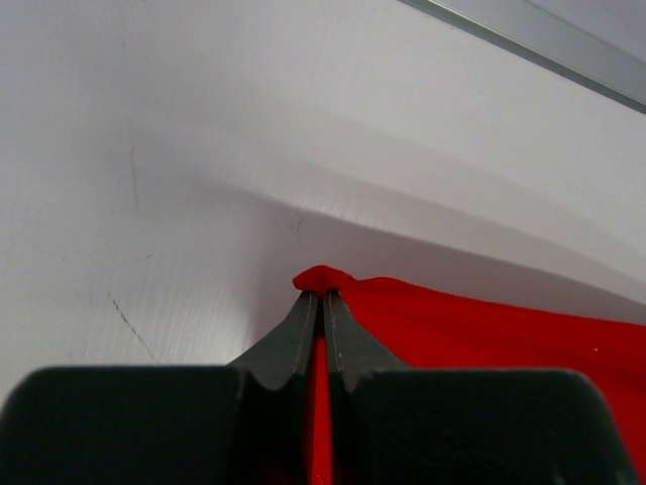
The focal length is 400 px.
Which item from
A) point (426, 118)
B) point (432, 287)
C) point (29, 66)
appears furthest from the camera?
point (432, 287)

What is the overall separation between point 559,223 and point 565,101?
7.1 cm

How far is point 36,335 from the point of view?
0.181 meters

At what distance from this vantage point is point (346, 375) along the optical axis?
6.9 centimetres

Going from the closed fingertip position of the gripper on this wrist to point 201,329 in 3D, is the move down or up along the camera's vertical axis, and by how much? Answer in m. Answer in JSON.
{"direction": "down", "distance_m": 0.024}

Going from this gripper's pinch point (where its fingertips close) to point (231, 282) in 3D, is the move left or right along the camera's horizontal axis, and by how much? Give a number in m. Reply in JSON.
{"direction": "left", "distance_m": 0.045}

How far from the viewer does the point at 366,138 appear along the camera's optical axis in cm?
19.9

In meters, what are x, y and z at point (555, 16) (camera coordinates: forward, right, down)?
(0.209, 0.123, -0.124)

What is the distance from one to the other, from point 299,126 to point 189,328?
0.371ft

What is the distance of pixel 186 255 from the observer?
7.44 inches

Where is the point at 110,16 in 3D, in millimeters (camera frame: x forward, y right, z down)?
(160, -88, -95)

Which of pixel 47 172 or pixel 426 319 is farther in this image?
pixel 426 319

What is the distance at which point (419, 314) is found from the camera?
0.684 feet

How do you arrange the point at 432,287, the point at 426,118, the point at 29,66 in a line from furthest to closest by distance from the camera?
1. the point at 432,287
2. the point at 426,118
3. the point at 29,66

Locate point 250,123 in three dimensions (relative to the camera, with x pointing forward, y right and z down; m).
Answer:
(0.183, -0.034, -0.058)

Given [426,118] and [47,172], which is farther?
[426,118]

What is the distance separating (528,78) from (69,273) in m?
0.252

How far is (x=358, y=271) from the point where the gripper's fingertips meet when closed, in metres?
0.066

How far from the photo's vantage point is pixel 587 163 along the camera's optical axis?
0.236 meters

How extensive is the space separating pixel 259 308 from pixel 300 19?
13.9 cm

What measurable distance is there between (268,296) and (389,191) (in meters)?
0.083

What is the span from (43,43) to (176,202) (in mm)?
79

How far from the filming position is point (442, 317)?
0.696ft

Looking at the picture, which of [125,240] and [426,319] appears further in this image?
[426,319]

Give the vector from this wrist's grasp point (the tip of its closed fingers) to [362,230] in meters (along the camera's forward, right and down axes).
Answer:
(0.059, 0.022, -0.027)

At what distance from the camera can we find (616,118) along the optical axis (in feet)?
0.769

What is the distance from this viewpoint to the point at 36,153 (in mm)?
165
